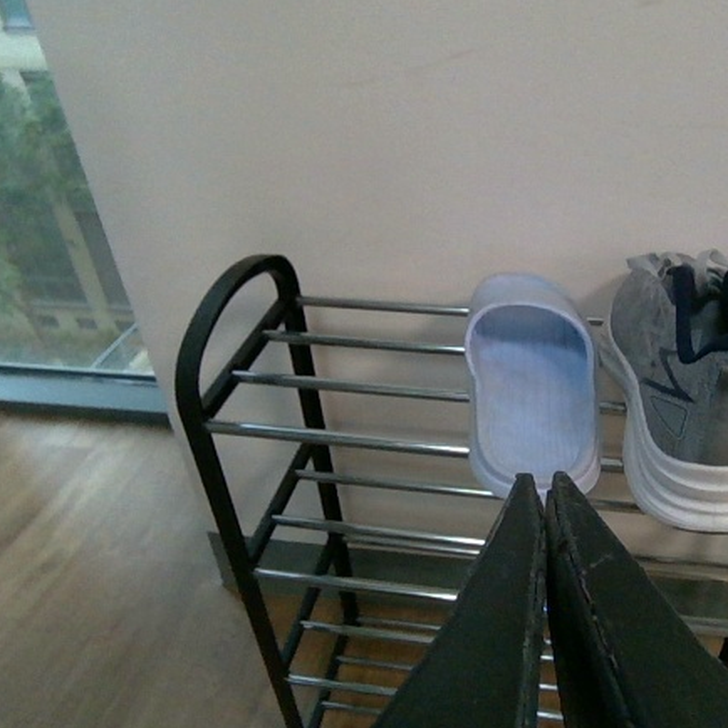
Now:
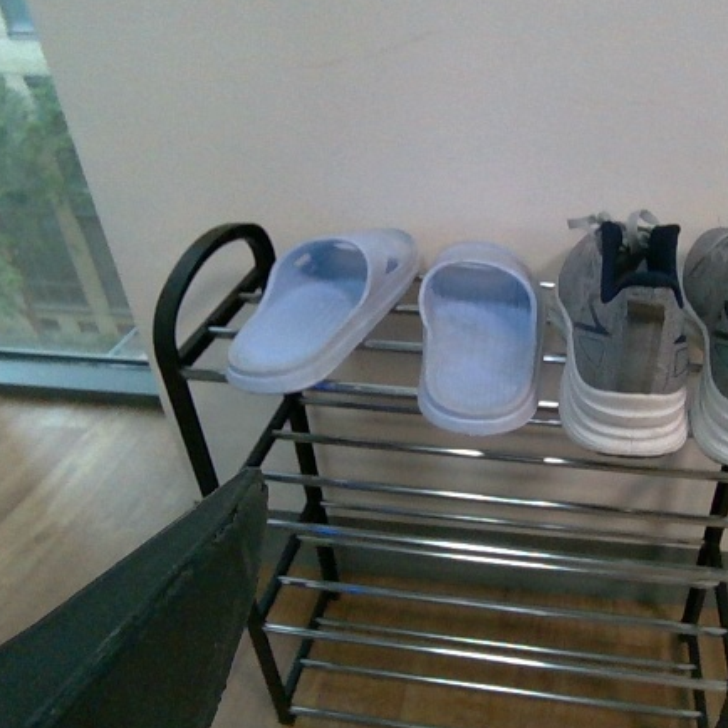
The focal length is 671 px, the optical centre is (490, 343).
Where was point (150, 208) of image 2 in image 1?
[148, 206]
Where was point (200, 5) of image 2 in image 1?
[197, 1]
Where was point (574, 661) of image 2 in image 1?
hidden
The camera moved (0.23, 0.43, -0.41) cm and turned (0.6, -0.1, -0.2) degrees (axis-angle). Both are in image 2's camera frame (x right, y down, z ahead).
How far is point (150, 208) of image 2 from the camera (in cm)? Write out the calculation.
Match in image 1: (148, 206)
Lens distortion: small
Corrected for the turn = (148, 206) rotated by (-0.6, 0.1, 0.2) degrees = (151, 212)
Shift in y = 212 - 208 = 4 px, too small to triangulate
Depth by eye ~ 61.8 cm
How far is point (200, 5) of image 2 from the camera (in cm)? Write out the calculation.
Match in image 1: (197, 1)
Lens distortion: small
Corrected for the turn = (197, 1) rotated by (-0.6, 0.1, 0.2) degrees = (201, 9)
Shift in y = 9 - 5 = 4 px, too small to triangulate
Depth by eye ~ 51.5 cm
